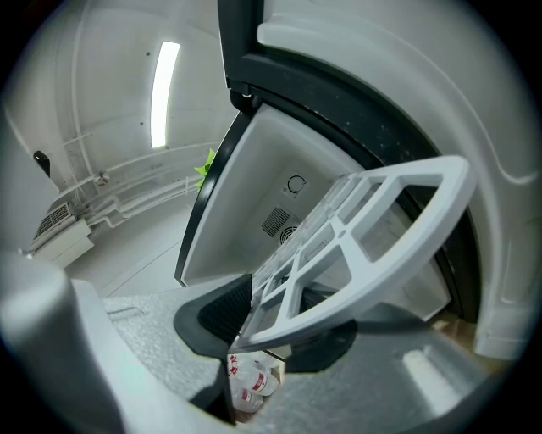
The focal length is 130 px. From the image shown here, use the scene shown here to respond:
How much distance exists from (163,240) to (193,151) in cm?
194.1

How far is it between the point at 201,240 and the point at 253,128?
0.17 meters

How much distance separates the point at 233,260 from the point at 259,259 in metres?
0.08

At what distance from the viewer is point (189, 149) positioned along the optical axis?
7.590 feet

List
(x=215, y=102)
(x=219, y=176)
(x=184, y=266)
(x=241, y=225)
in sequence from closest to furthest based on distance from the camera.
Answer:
(x=219, y=176), (x=184, y=266), (x=241, y=225), (x=215, y=102)

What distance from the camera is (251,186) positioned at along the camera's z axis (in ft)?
0.70

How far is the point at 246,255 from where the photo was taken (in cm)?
39.8

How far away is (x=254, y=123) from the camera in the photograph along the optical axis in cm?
13.1

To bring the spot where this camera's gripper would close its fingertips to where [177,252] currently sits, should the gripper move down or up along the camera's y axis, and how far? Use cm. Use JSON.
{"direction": "down", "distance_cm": 53.9}

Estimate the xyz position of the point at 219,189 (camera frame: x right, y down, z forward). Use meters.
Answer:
(-0.059, -0.030, 0.147)

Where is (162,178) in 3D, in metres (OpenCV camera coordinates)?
(-2.015, -0.675, 1.955)

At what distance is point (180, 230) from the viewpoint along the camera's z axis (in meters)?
1.89

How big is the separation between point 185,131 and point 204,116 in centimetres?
56.4

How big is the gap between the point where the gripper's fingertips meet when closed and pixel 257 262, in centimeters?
31.1

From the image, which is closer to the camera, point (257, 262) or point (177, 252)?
point (257, 262)

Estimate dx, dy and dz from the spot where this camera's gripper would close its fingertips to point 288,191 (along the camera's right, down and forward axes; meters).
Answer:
(0.054, -0.107, 0.201)

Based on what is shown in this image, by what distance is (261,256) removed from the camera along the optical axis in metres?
0.39

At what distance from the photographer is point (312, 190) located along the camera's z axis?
0.29m

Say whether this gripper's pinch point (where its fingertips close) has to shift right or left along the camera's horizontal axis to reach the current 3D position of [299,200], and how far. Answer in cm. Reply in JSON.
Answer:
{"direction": "right", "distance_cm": 8.0}

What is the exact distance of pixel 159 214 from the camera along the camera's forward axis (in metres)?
1.77

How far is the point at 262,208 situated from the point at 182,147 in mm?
2872

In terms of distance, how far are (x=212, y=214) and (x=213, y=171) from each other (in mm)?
56

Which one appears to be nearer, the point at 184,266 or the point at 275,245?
the point at 184,266

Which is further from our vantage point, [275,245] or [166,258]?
[166,258]

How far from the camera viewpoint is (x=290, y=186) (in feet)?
0.99

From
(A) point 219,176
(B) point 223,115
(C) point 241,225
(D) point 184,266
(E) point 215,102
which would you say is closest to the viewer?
(A) point 219,176

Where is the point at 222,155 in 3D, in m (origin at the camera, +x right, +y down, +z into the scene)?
(-0.056, -0.070, 0.140)
